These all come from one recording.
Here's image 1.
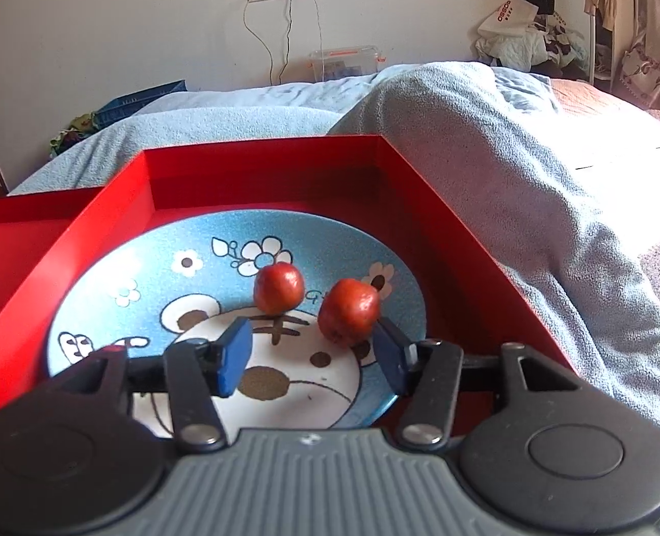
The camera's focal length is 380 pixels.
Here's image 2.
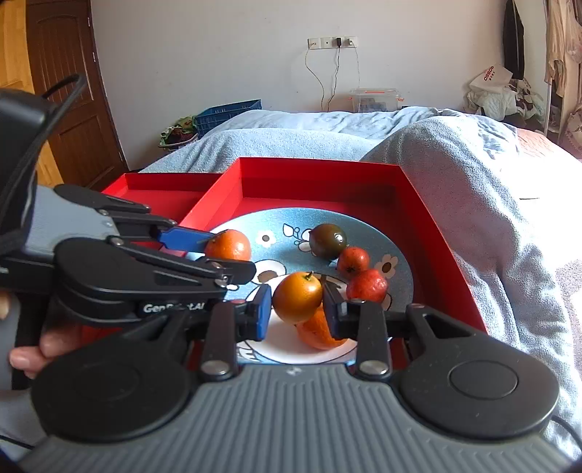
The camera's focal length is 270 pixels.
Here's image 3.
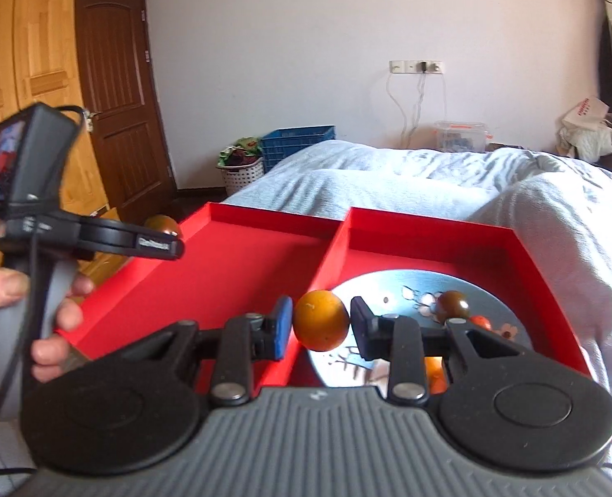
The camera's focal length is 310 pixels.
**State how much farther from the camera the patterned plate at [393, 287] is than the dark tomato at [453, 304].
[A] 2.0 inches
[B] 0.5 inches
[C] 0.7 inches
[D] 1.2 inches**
A

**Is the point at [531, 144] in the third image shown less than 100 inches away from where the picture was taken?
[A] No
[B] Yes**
B

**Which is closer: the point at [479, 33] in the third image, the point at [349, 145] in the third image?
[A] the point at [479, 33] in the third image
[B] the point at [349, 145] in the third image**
B

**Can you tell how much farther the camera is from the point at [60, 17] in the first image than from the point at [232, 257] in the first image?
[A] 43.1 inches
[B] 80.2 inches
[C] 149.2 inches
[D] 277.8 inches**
A

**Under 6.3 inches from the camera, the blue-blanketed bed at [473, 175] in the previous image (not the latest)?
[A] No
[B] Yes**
A

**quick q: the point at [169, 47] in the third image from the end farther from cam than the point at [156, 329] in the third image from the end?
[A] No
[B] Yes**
B

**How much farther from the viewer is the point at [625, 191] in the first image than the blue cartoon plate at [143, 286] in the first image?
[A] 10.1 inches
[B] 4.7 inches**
A

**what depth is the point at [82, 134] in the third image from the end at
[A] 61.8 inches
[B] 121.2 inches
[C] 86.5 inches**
A

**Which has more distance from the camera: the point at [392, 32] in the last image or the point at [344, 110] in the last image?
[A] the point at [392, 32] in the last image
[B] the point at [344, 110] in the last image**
B

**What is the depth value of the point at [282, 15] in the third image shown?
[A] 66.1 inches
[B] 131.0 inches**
A

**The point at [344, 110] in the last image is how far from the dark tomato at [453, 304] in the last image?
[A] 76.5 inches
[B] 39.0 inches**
A

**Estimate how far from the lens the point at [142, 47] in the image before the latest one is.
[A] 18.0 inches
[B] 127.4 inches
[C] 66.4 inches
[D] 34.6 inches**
C

